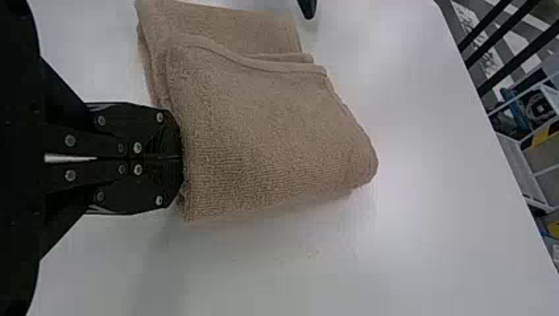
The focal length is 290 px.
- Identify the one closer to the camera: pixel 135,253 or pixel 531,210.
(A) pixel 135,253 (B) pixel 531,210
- A
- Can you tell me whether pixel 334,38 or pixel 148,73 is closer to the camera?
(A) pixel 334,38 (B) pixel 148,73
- B
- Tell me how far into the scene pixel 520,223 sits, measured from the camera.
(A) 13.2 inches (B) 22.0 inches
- A
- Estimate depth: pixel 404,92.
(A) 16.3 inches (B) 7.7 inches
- A
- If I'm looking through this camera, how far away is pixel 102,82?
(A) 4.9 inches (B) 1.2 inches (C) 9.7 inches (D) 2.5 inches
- C
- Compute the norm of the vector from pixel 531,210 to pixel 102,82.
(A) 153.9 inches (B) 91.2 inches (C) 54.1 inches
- B
